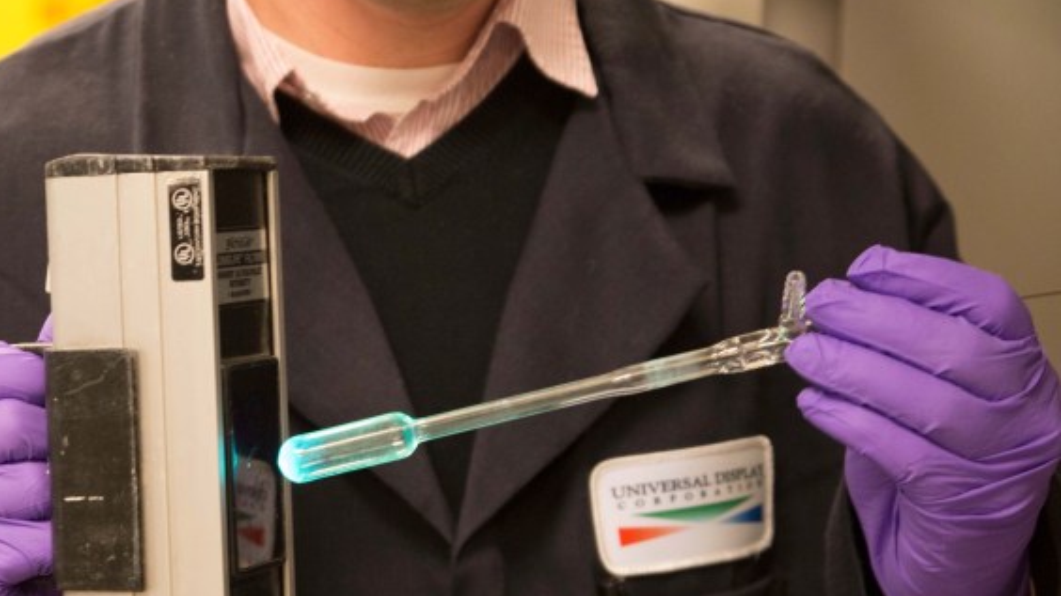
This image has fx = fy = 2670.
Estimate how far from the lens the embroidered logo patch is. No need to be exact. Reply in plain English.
Its depth is about 1167 mm.
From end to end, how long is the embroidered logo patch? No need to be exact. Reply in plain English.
It measures roughly 79 mm.
